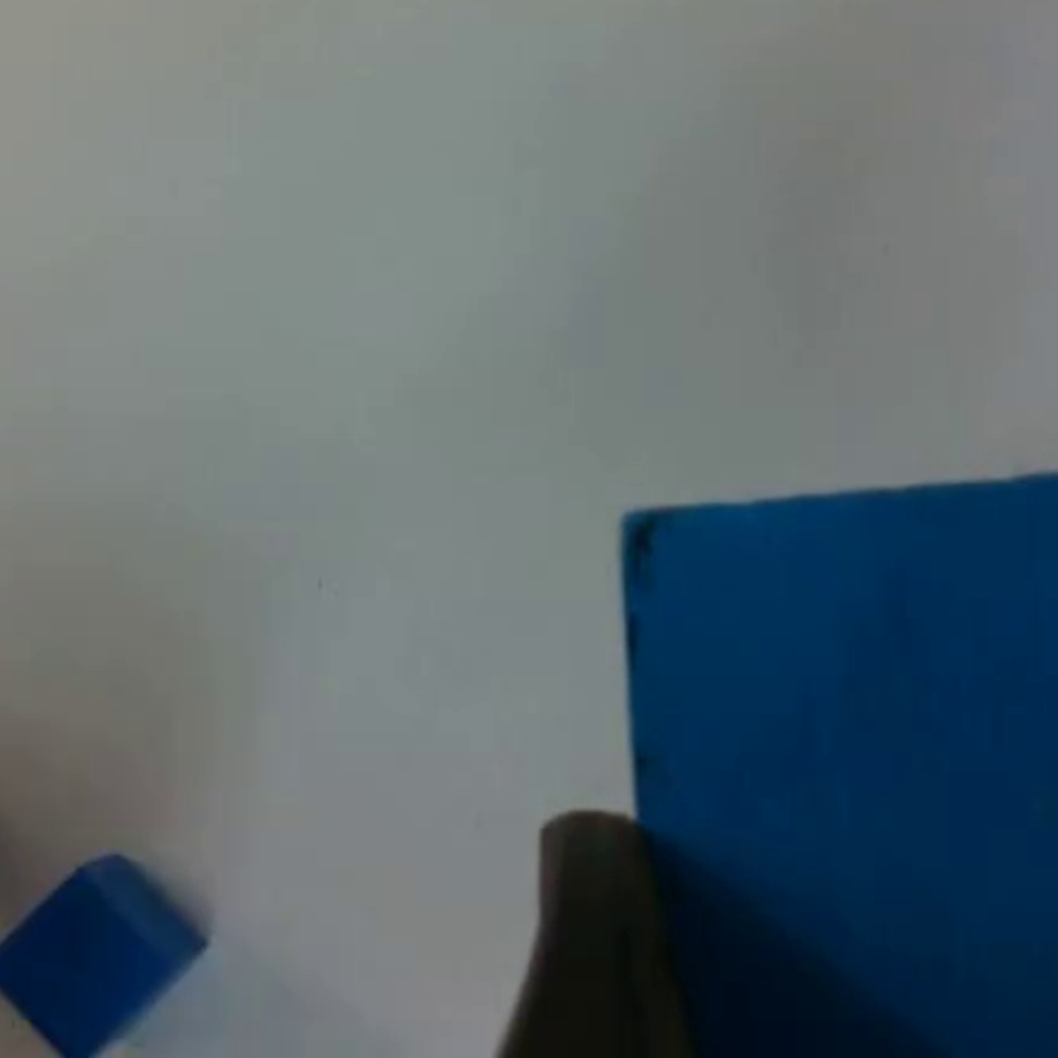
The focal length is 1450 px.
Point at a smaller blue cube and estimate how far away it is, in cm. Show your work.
Location: (108, 944)
Edges: (41, 903), (145, 1006)
Size in pixels = sqrt((145 - 41)^2 + (1006 - 903)^2) = 146 px
Physical size: about 3.1 cm
Depth = focal length * physical size / size in pixels = 1450 * 3.1 / 146 = 30.8 cm
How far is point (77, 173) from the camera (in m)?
0.365
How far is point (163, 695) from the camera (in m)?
0.343
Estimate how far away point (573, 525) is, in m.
0.340
